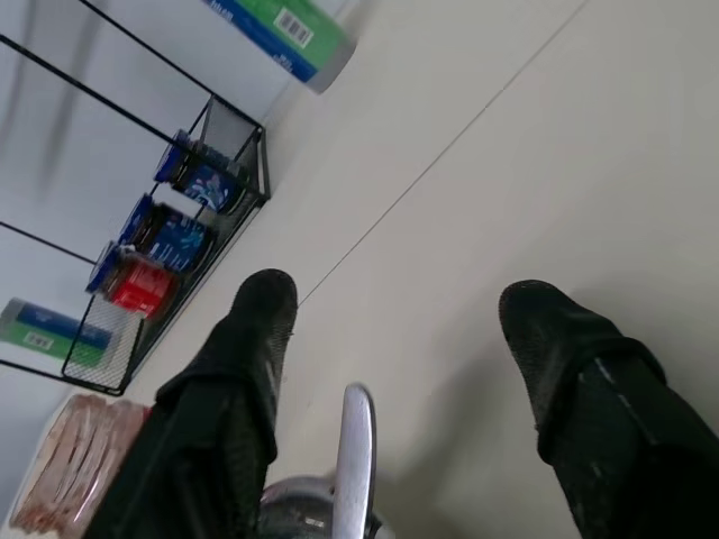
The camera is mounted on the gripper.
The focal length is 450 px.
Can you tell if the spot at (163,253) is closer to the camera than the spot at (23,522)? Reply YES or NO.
NO

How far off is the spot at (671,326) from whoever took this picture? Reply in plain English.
The distance from the camera to the spot at (671,326) comes out to 9.9cm.

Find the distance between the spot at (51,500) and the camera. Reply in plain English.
The distance between the lens and the spot at (51,500) is 17.4cm.

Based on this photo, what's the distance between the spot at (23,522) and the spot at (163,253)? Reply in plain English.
Taking depth into account, the spot at (23,522) and the spot at (163,253) are 29.0cm apart.

